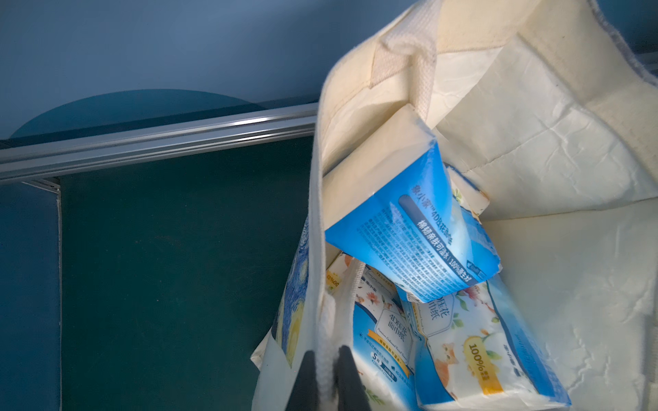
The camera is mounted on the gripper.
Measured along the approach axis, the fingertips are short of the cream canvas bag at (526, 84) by 109 millimetres.
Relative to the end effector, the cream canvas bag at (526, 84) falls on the right.
